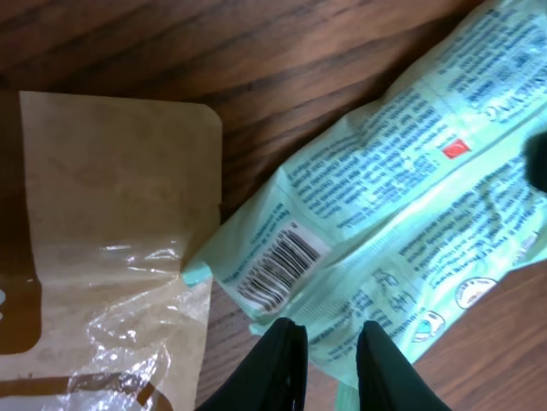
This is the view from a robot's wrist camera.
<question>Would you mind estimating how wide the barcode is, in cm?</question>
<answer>Around 1.3 centimeters</answer>
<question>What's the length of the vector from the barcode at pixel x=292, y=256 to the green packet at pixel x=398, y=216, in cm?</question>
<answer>Around 3.1 centimeters</answer>
